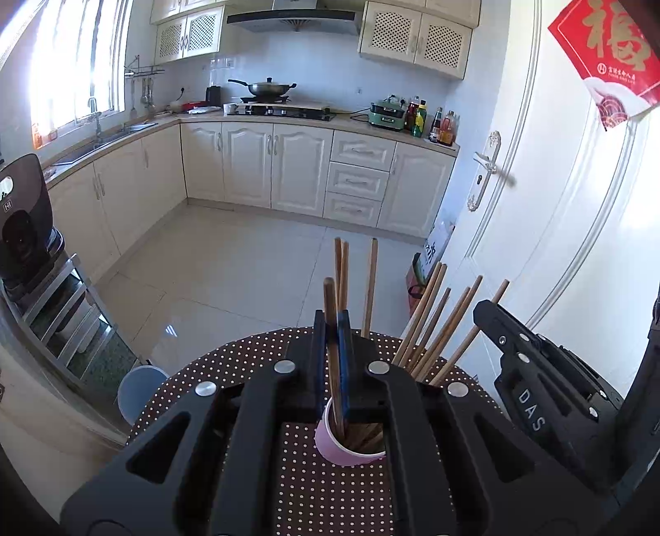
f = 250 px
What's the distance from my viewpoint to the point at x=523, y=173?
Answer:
Roughly 1.4 feet from the viewpoint.
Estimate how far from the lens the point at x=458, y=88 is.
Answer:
It's about 4.5 feet away.
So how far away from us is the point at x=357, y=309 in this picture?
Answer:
The point at x=357, y=309 sits about 4.3 feet away.
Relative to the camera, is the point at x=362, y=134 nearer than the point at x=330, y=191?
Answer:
Yes.
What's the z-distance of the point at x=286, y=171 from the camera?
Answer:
The depth is 5.4 feet.
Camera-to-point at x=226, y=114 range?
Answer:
That's 5.0 feet.
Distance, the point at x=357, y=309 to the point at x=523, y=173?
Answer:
Somewhere around 3.4 feet.
